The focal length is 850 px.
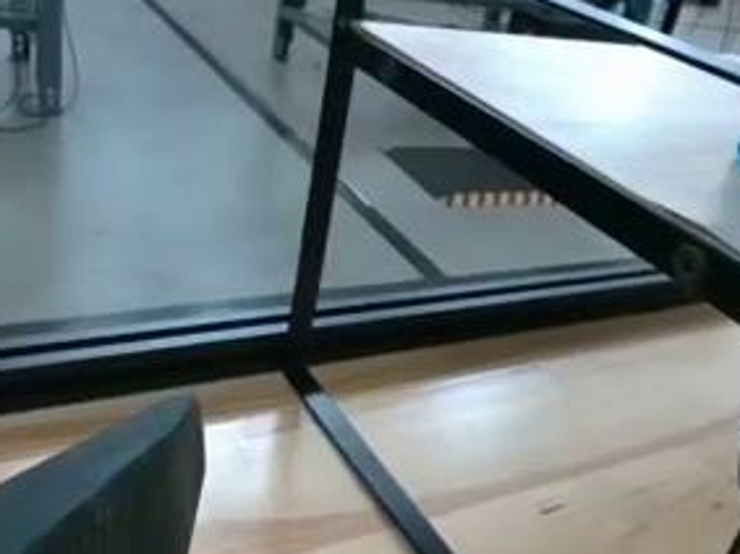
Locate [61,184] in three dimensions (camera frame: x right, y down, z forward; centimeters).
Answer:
(-84.9, -25.5, 238.1)

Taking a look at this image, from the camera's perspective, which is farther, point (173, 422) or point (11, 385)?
point (11, 385)

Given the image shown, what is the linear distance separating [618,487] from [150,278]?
1814 millimetres

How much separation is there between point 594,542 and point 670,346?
17.3 cm

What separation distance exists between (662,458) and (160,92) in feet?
10.00

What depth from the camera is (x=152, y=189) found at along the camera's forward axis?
2467 mm

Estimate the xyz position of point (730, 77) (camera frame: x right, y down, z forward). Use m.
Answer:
(0.072, -0.040, 0.165)

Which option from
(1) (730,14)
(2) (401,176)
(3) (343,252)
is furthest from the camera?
(1) (730,14)

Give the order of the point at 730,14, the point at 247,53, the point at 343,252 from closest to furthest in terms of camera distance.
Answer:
1. the point at 343,252
2. the point at 247,53
3. the point at 730,14

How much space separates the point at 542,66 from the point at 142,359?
7.36 inches

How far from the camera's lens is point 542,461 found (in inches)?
13.42

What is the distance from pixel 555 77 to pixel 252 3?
4.60 metres

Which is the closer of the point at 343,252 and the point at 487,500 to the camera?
the point at 487,500

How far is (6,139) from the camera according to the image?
257.9 cm

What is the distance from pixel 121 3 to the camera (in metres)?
4.12

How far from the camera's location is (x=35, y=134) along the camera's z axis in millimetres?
2652

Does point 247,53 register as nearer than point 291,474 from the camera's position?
No

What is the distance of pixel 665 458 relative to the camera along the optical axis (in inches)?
13.99

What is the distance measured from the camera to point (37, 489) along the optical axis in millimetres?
78

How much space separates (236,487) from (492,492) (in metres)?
0.10

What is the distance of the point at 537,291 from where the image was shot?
44.1cm

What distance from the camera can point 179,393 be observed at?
0.34 metres

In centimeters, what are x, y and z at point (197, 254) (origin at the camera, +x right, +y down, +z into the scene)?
(-43.5, -5.5, 217.4)
